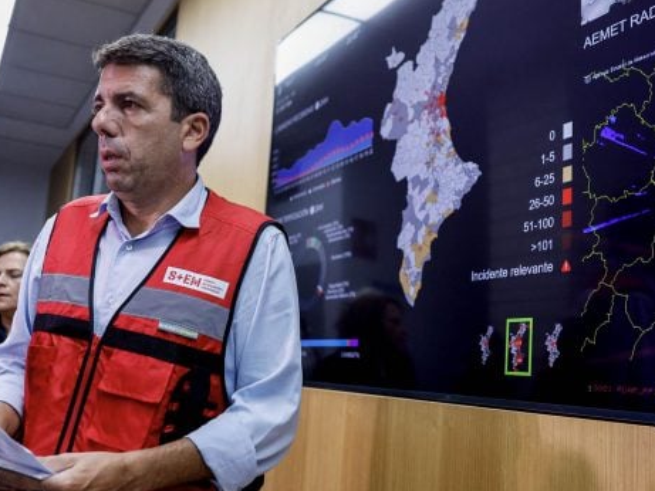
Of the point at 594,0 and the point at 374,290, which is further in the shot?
the point at 374,290

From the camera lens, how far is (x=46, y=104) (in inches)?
236

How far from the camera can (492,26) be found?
1.52 m

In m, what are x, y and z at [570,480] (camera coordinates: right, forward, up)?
(0.42, 1.20, -0.41)

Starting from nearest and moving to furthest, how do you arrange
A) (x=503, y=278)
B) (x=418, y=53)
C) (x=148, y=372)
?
1. (x=148, y=372)
2. (x=503, y=278)
3. (x=418, y=53)

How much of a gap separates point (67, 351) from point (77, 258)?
18 cm

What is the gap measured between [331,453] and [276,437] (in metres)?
0.84

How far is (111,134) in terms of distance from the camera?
1.28m

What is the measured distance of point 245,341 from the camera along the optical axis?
1.20 m

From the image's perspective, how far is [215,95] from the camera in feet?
4.53

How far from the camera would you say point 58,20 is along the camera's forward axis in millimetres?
4449

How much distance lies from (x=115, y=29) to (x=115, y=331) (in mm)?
3862

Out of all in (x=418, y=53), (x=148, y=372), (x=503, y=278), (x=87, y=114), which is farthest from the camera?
(x=87, y=114)

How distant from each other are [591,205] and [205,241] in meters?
0.68

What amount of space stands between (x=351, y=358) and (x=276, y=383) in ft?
2.38

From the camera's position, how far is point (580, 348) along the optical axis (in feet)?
3.93

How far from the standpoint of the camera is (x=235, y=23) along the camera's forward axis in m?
3.19

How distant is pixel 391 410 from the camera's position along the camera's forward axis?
170 cm

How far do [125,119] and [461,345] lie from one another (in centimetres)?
80

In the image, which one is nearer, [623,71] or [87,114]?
[623,71]

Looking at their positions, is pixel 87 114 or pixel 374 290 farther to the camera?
pixel 87 114

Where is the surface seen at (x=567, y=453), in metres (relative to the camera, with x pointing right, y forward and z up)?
(0.42, 1.21, -0.36)

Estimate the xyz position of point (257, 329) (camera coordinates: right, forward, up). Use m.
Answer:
(-0.12, 1.19, -0.14)
